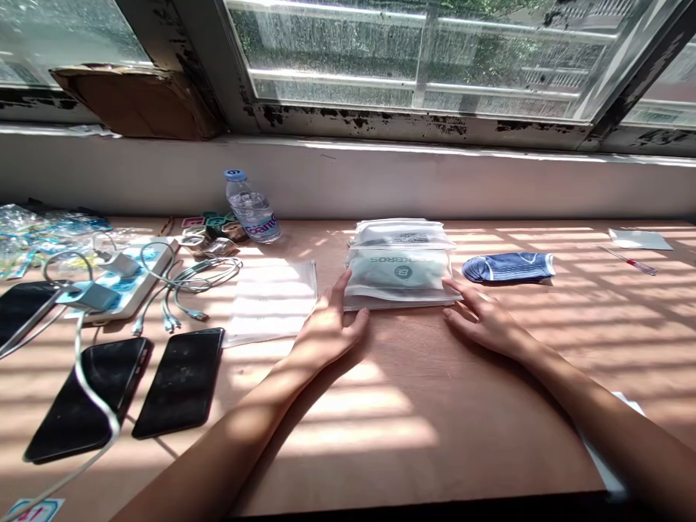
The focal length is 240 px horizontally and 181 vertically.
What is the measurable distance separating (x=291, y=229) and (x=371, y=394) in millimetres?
477

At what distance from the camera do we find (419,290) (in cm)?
38.1

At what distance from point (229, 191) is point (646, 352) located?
0.798 m

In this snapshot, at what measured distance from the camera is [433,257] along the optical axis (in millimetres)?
395

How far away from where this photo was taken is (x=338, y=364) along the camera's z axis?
0.353 meters

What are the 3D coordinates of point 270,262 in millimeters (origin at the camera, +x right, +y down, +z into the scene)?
(-153, 4, 528)

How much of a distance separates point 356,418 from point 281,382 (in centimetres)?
11.1

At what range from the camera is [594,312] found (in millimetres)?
356

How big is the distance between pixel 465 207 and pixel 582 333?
428 mm

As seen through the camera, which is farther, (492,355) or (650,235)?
(650,235)

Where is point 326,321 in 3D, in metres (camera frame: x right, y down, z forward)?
(-0.026, 0.108, 0.333)

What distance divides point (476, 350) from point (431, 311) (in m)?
0.104

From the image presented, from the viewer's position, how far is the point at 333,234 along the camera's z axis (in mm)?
589

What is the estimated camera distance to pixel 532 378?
0.297 meters

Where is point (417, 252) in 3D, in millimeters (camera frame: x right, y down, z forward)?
(126, -20, 408)

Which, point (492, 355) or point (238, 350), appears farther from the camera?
point (238, 350)

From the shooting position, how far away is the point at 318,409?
0.313 m

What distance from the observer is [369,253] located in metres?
0.420

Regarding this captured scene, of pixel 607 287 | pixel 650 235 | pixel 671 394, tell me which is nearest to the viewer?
pixel 671 394

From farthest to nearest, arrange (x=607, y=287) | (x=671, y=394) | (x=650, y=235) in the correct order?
(x=650, y=235), (x=607, y=287), (x=671, y=394)

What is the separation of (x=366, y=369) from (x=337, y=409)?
0.220ft

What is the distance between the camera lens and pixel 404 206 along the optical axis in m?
0.589

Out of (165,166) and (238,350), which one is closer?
(238,350)
